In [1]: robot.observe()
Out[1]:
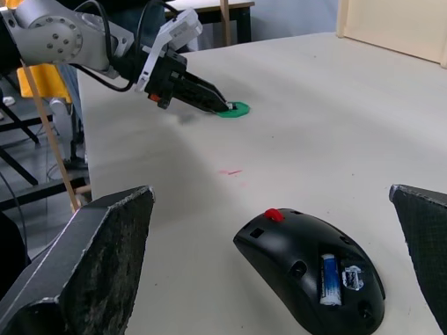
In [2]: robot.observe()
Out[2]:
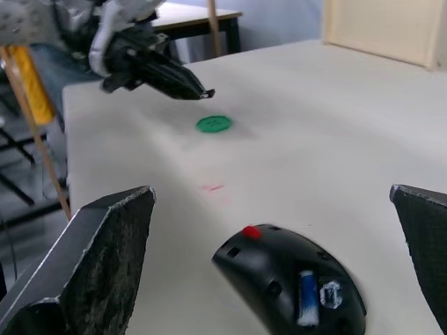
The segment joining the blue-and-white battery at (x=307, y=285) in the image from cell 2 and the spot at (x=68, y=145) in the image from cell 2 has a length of thirty-eight centimetres.
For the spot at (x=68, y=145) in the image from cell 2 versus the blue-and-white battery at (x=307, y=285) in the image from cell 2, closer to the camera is the blue-and-white battery at (x=307, y=285) in the image from cell 2.
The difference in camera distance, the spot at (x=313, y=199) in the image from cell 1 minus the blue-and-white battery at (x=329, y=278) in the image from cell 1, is eleven centimetres.
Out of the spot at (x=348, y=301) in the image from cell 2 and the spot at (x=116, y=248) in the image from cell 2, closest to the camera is the spot at (x=116, y=248) in the image from cell 2.
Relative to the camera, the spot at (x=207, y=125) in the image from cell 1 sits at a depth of forty-four centimetres.
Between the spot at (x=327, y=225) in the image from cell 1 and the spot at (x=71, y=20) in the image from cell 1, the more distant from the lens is the spot at (x=71, y=20) in the image from cell 1.
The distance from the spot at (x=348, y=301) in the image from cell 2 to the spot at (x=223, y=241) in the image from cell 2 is eleven centimetres.
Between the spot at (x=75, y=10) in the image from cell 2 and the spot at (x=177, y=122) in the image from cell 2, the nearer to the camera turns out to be the spot at (x=75, y=10) in the image from cell 2.
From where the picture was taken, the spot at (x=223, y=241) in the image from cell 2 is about twenty-seven centimetres away.
